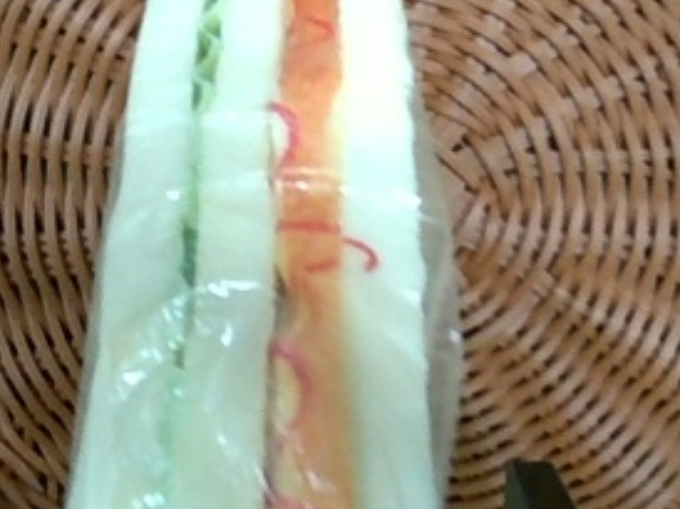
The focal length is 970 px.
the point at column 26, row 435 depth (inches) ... 9.3
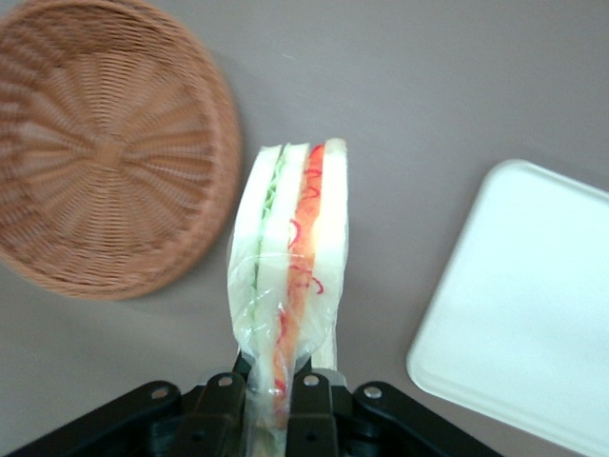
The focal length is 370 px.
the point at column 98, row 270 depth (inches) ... 15.2
